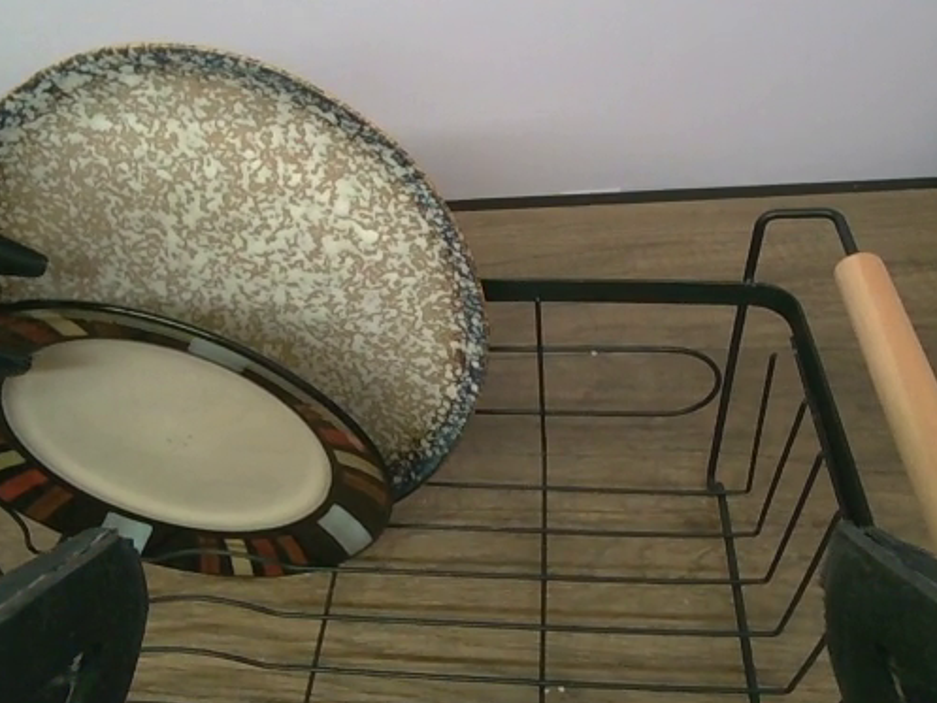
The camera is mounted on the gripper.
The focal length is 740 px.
> If you want to line up with the large speckled plate @ <191, 185>, is it a left or a right move?
Left
> Robot, how far forward along the gripper's pointing direction is the large speckled plate @ <191, 185> from your fingertips in millimetres?
258 millimeters
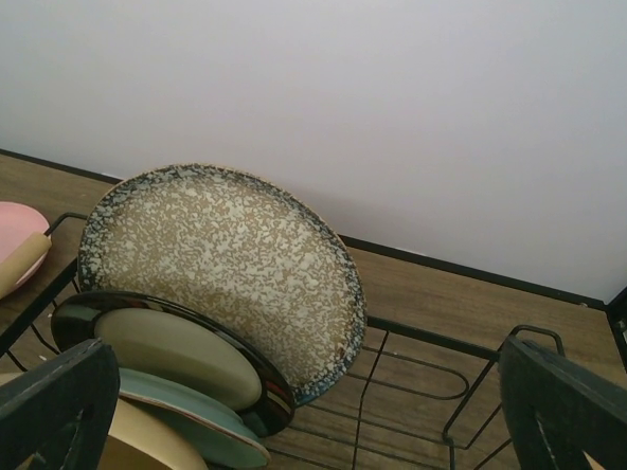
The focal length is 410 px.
> If you want to line up with the rack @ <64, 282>, is it a left or a right move?
Left
> Robot, how far forward along the gripper's pointing direction is the large speckled plate @ <208, 237> from your fingertips in millimetres?
247 millimeters
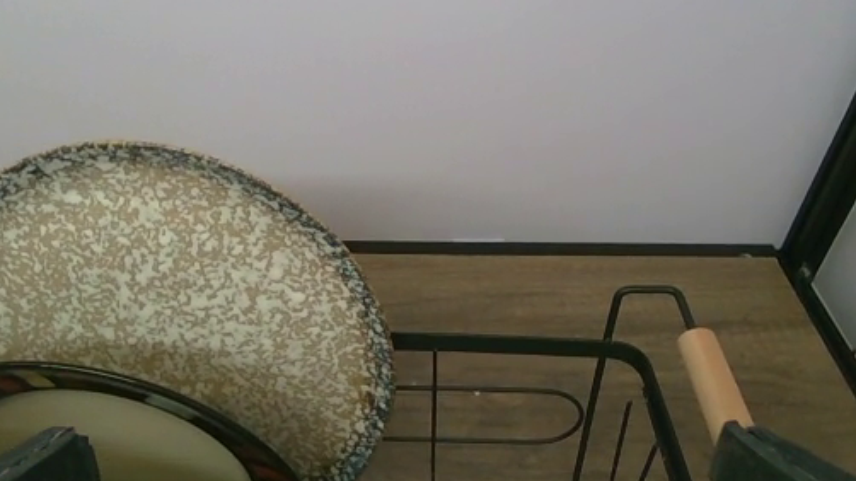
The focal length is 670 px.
> If you want to line up with the large speckled plate @ <144, 261>, is it a left or a right move?
Left
> Robot, how far forward along the gripper's pointing direction is the large speckled plate @ <144, 261> from your fingertips in millimetres?
247 millimeters
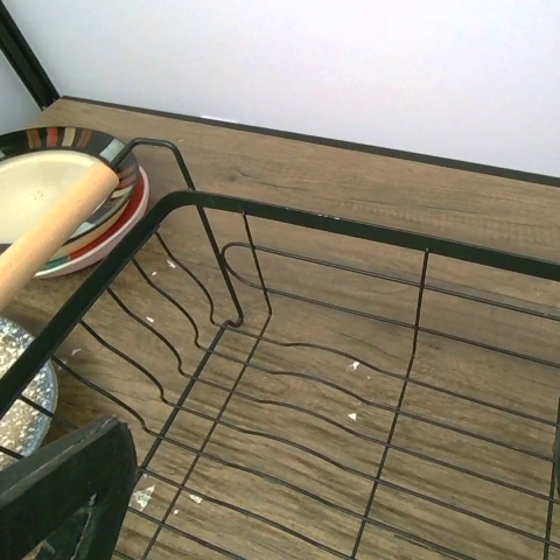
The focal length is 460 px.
> If you want to line up with the large speckled plate @ <20, 432>, is it a left or a right move?
Left
> Robot, how far forward along the gripper's pointing direction is the large speckled plate @ <20, 432> from your fingertips in millimetres?
210 millimeters
